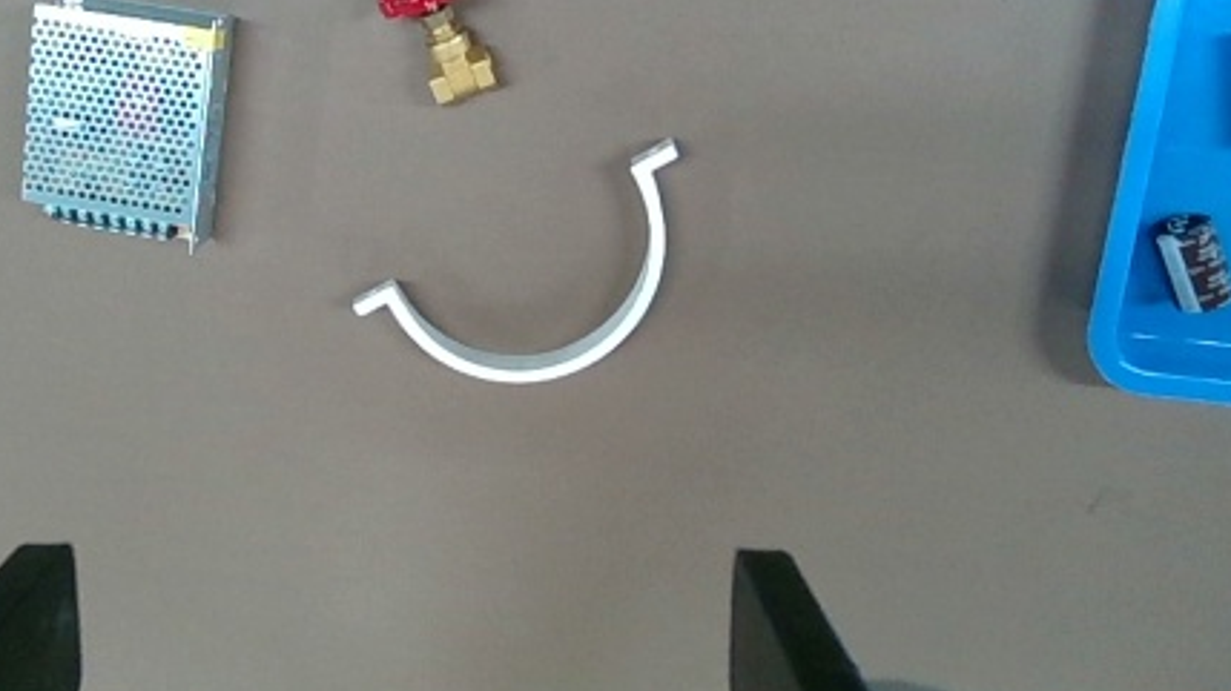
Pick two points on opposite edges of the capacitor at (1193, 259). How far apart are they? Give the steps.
True size ~ 5.4 cm
Opposite edges: (1179, 217), (1212, 311)
Apparent size = sqrt((1212 - 1179)**2 + (311 - 217)**2) = 100 px
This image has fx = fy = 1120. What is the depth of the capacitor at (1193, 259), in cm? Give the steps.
Distance = focal length * true size / apparent size = 1120 * 5.4 / 100 = 60.5 cm
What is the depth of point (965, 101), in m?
0.60
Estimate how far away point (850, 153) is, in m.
0.61
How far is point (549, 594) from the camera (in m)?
0.68
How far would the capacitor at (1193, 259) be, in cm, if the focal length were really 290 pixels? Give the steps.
Distance = focal length * true size / apparent size = 290 * 5.4 / 100 = 15.7 cm
